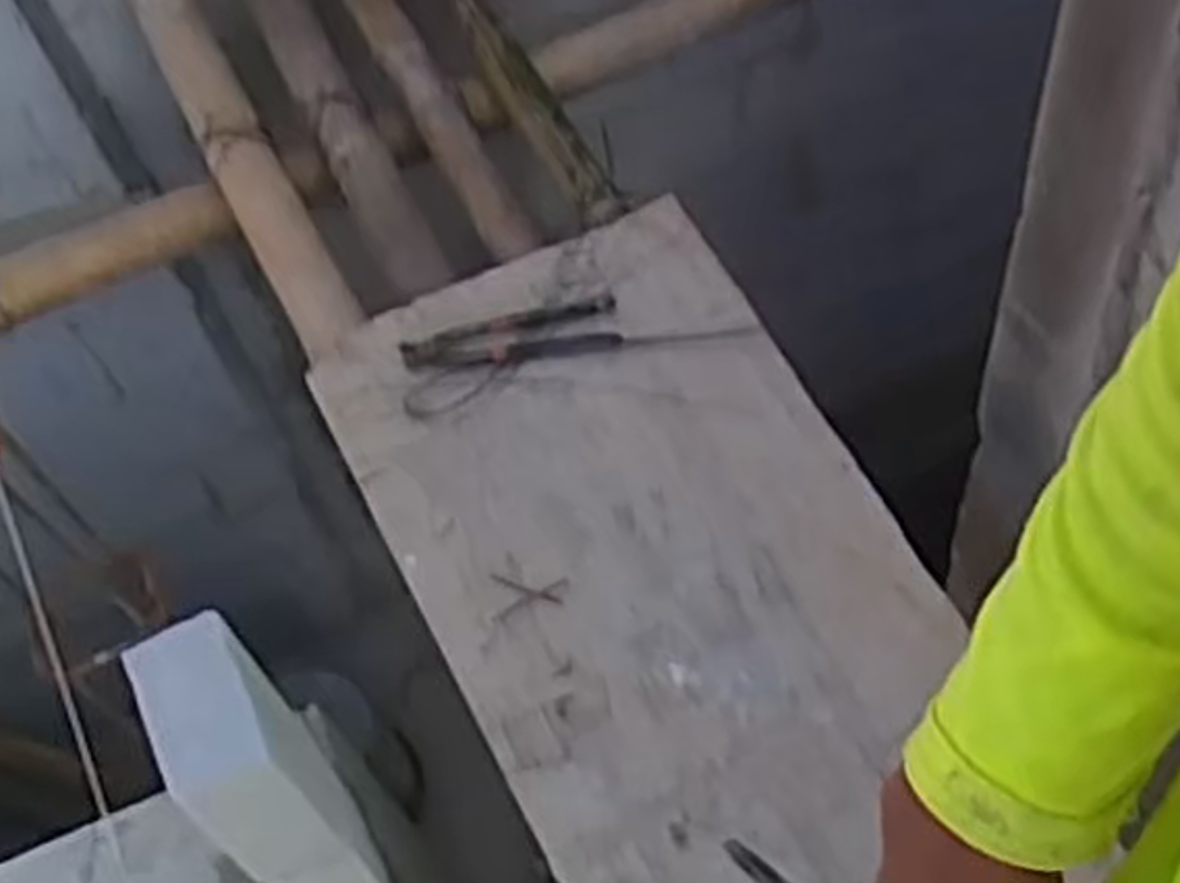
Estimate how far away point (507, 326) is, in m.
1.481
